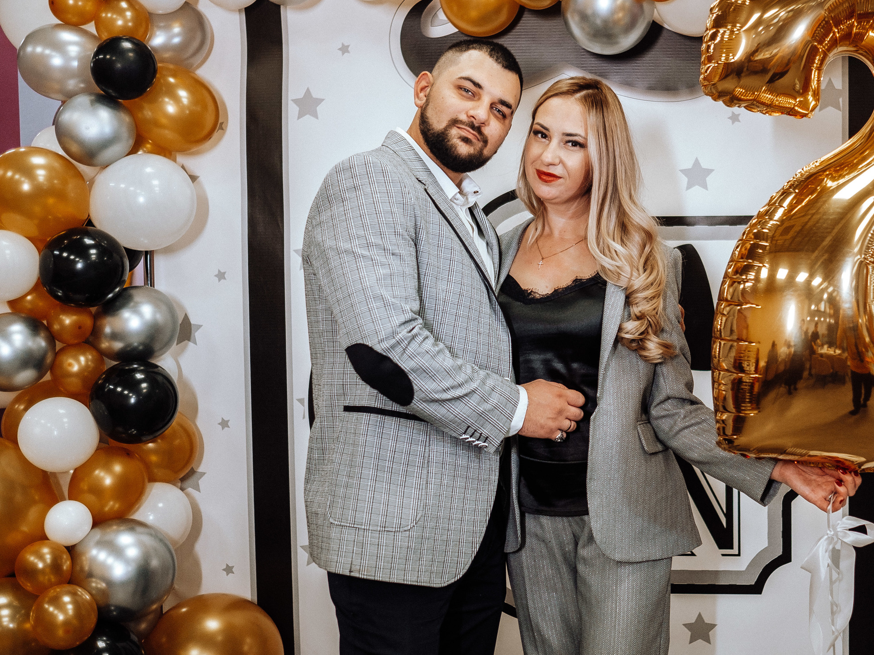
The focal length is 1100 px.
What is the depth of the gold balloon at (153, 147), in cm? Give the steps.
Edges: (128, 152), (175, 158)
Physical size ≈ 10.9 cm
Size in pixels = √((175 − 128)² + (158 − 152)²) = 47 px
Depth = focal length × physical size ÷ size in pixels = 1100 × 10.9 ÷ 47 = 255.1 cm
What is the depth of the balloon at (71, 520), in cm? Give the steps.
Edges: (44, 523), (92, 523)
Physical size ≈ 9.7 cm
Size in pixels = 92 − 44 = 48 px
Depth = focal length × physical size ÷ size in pixels = 1100 × 9.7 ÷ 48 = 222.3 cm
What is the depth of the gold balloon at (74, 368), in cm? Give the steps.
Edges: (90, 345), (63, 391)
Physical size ≈ 12.0 cm
Size in pixels = √((90 − 63)² + (391 − 345)²) = 53 px
Depth = focal length × physical size ÷ size in pixels = 1100 × 12.0 ÷ 53 = 249.1 cm
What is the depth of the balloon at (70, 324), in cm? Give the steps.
Edges: (46, 323), (93, 323)
Physical size ≈ 10.4 cm
Size in pixels = 93 − 46 = 47 px
Depth = focal length × physical size ÷ size in pixels = 1100 × 10.4 ÷ 47 = 243.4 cm
